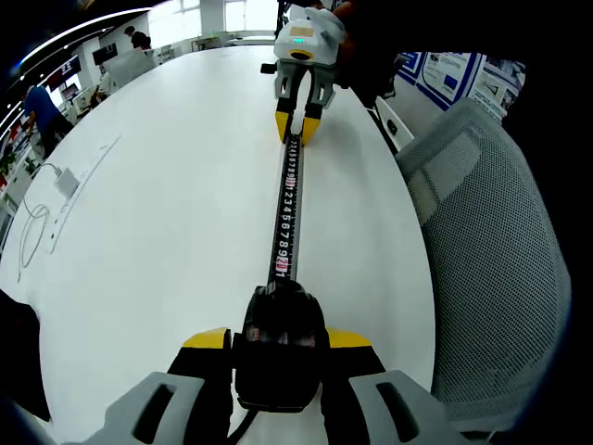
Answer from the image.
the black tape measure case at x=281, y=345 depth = 7.9 cm
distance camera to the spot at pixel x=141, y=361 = 12.4 cm
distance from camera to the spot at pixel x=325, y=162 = 26.1 cm
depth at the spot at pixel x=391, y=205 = 23.6 cm
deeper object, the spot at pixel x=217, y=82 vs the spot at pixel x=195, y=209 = the spot at pixel x=217, y=82
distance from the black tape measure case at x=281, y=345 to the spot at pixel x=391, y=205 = 23.1 cm
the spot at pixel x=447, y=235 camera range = 20.5 cm
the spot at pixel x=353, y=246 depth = 20.2 cm
